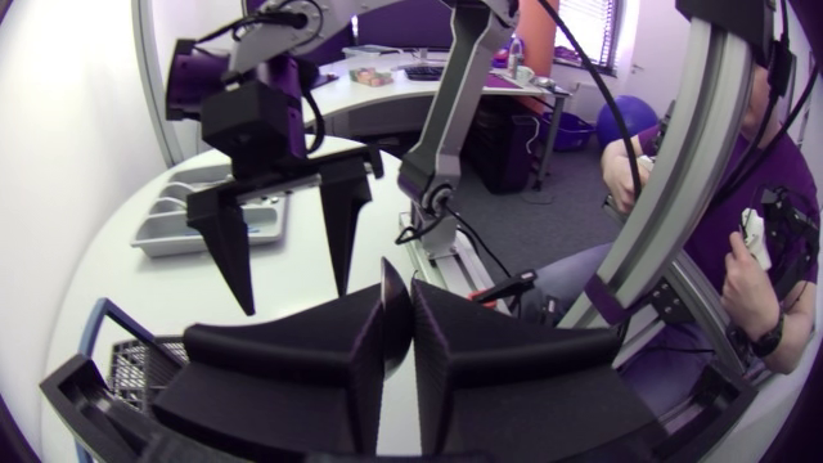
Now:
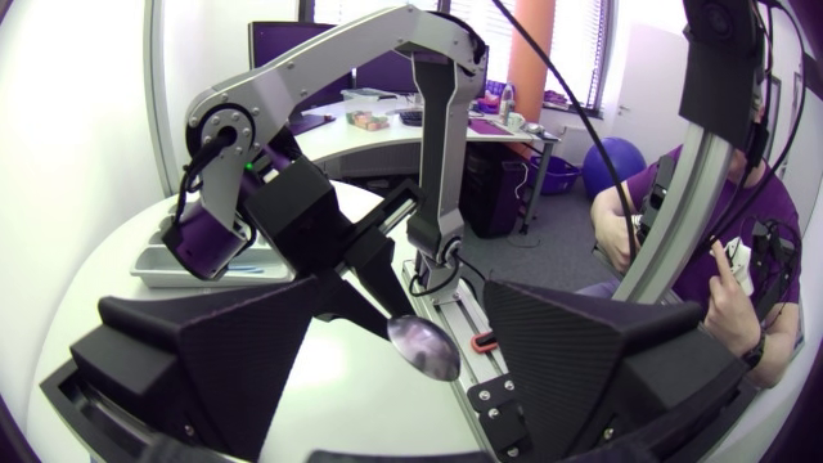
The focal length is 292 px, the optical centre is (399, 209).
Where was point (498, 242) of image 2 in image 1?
[511, 198]
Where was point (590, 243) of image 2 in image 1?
[602, 200]
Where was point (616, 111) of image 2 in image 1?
[630, 69]
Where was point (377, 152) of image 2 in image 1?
[384, 108]
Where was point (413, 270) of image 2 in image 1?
[408, 223]
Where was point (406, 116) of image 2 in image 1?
[412, 71]
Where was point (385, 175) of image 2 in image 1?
[395, 132]
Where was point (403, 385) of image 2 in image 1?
hidden
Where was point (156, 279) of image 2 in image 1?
[156, 248]
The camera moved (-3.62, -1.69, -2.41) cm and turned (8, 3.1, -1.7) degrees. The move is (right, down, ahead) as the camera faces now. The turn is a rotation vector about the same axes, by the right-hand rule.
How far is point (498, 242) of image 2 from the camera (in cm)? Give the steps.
Match in image 1: (511, 198)
Lens distortion: small
With the camera's turn undone = (511, 198) rotated by (-8, -3.1, 1.7) degrees = (493, 242)
Disparity in x = 493 - 498 = -5 px, too small to triangulate
Depth ≈ 187.9 cm
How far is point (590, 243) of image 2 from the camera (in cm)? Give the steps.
Match in image 1: (602, 200)
Lens distortion: too large to triangulate
Depth ≈ 191.4 cm
